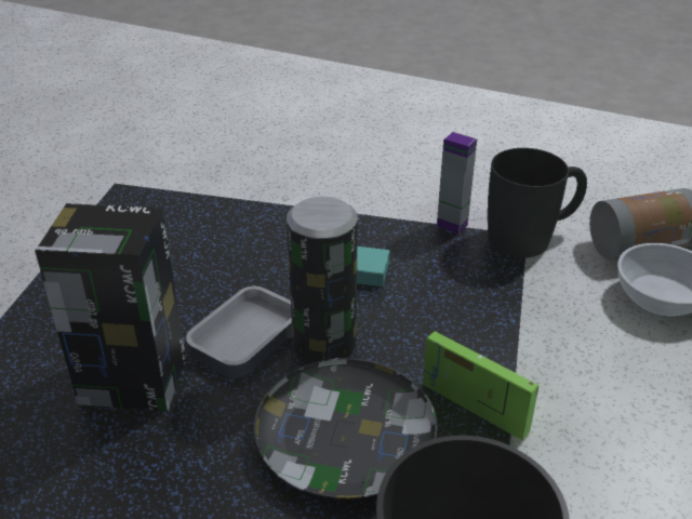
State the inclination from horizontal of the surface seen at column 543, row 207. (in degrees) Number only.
88

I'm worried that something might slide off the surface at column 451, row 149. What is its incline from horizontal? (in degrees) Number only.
90

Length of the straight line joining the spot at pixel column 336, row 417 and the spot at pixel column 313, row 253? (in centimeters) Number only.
12.8

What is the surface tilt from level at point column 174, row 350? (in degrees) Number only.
90

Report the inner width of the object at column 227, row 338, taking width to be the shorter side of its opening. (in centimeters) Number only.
5.5

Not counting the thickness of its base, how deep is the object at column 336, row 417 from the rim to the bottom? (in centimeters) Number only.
1.3

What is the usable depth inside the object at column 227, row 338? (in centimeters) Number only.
1.0

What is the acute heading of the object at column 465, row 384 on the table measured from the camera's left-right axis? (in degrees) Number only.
39

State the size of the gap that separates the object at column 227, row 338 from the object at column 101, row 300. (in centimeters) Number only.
0.5

